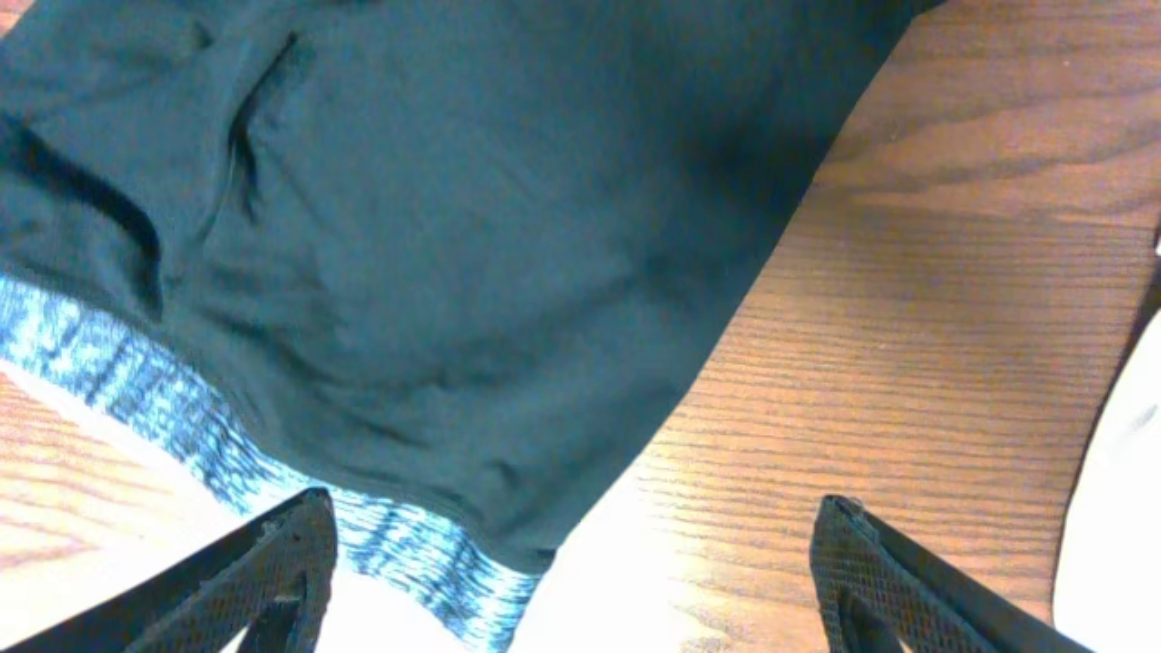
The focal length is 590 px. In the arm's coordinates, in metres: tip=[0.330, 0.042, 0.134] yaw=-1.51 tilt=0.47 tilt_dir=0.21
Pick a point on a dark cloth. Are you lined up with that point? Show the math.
Dark cloth: pixel (425, 205)
Going straight down, the gripper lands at: (603, 421)
Error right in the image ≈ -0.075 m
Error up in the image ≈ 0.089 m
Image right, in the arm's axes = (cos(yaw), sin(yaw)) = (cos(-1.51), sin(-1.51)) = (0.061, -0.998)
Image up, in the arm's axes = (-sin(yaw), cos(yaw)) = (0.998, 0.061)
Move = error right × image right + error up × image up = -0.075 × (0.061, -0.998) + 0.089 × (0.998, 0.061) = (0.084, 0.080) m
Goal = tip + move = (0.330, 0.042) + (0.084, 0.080) = (0.414, 0.122) m
Length of the move = √(0.084² + 0.080²) = 0.116 m
Lined up (within 0.02 m)? 0.116 ≥ 0.02, so no
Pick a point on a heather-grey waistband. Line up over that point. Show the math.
Heather-grey waistband: pixel (66, 341)
Going straight down, the gripper lands at: (603, 421)
Error right in the image ≈ -0.237 m
Error up in the image ≈ 0.031 m
Image right, in the arm's axes = (cos(yaw), sin(yaw)) = (cos(-1.51), sin(-1.51)) = (0.061, -0.998)
Image up, in the arm's axes = (-sin(yaw), cos(yaw)) = (0.998, 0.061)
Move = error right × image right + error up × image up = -0.237 × (0.061, -0.998) + 0.031 × (0.998, 0.061) = (0.016, 0.238) m
Goal = tip + move = (0.330, 0.042) + (0.016, 0.238) = (0.346, 0.280) m
Length of the move = √(0.016² + 0.238²) = 0.239 m
Lined up already (within 0.02 m)? 0.239 ≥ 0.02, so no
